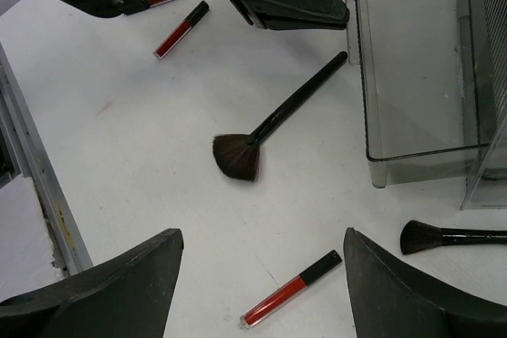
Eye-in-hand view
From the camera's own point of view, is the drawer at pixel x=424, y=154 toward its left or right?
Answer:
right
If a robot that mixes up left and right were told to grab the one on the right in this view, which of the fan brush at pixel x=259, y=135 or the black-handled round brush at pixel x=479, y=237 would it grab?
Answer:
the fan brush
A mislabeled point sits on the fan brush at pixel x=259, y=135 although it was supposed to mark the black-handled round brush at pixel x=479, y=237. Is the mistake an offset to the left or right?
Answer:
left
